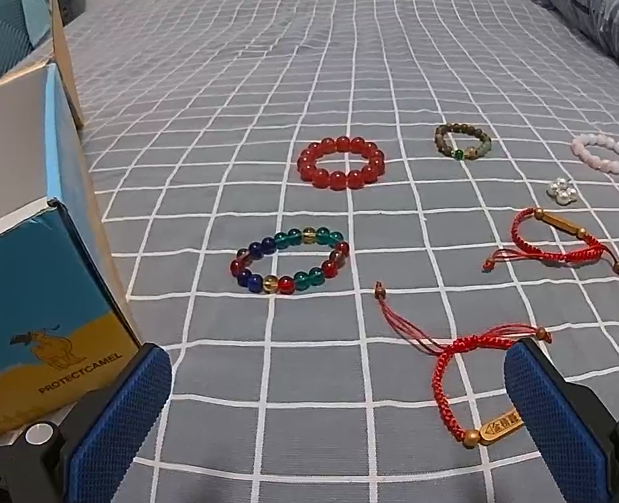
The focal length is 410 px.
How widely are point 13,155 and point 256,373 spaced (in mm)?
289

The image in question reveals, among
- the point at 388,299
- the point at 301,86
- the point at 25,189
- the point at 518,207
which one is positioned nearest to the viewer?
the point at 388,299

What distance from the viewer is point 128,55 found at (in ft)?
2.40

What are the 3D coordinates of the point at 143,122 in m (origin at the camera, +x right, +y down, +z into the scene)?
(-0.197, -0.149, 0.440)

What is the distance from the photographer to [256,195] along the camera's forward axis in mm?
308

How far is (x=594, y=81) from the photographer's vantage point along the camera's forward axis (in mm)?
524

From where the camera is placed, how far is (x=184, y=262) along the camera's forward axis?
264mm

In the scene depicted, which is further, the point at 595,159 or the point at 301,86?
the point at 301,86

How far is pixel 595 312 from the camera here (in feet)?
0.68

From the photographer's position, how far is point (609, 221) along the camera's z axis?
263 mm

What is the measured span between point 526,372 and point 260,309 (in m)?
0.16

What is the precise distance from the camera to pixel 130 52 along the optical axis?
747 mm

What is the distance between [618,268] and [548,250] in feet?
0.18

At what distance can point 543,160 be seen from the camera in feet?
1.08

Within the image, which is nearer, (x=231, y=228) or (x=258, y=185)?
(x=231, y=228)

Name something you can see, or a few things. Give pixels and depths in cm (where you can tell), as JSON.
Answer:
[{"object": "red bead bracelet", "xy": [341, 162]}, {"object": "bed", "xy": [340, 62], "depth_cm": 57.7}]

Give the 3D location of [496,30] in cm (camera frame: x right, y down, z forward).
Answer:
(40.1, -48.1, 73.7)

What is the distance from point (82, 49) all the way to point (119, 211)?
2.635ft
